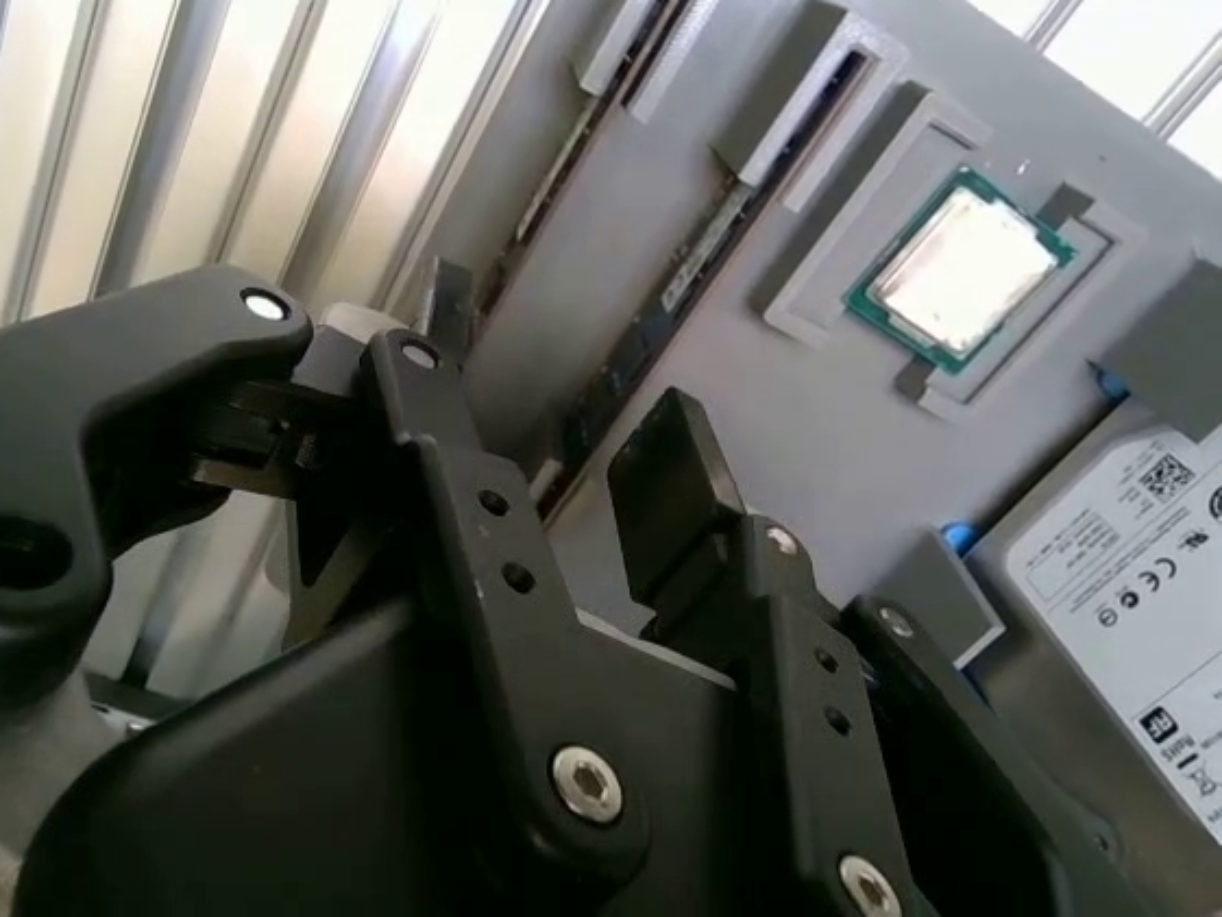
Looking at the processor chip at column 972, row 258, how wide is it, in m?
About 0.036 m across.
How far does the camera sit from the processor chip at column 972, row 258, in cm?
Somewhere near 18.7 cm.
